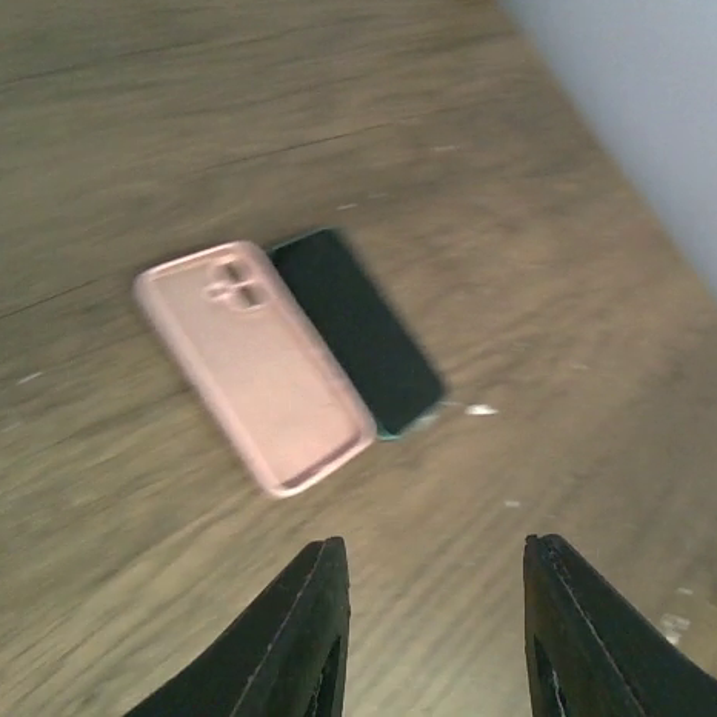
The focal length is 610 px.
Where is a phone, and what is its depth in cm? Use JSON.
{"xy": [357, 330], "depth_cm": 40.3}
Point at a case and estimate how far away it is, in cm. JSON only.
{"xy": [254, 365], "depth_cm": 35.8}
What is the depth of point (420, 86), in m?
0.570
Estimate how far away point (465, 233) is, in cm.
51.7
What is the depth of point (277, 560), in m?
0.322
